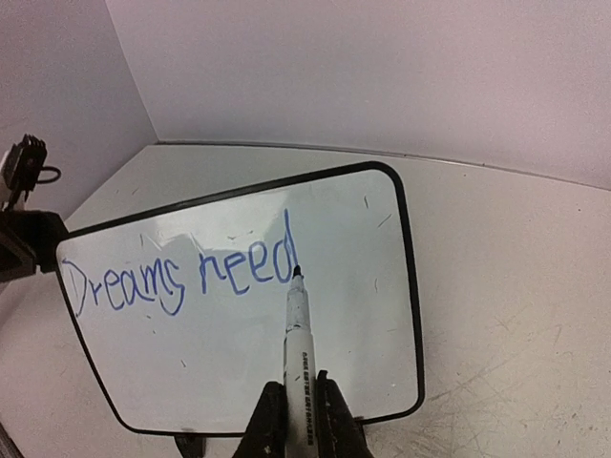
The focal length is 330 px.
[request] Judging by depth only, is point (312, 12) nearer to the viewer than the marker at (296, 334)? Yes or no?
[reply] no
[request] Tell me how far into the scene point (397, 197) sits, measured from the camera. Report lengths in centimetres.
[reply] 20.9 centimetres
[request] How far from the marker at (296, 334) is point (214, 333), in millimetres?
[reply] 152 millimetres
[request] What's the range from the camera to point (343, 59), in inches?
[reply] 20.8 inches
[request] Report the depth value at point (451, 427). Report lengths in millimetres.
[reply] 243 millimetres
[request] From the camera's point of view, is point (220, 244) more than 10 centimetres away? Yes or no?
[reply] yes
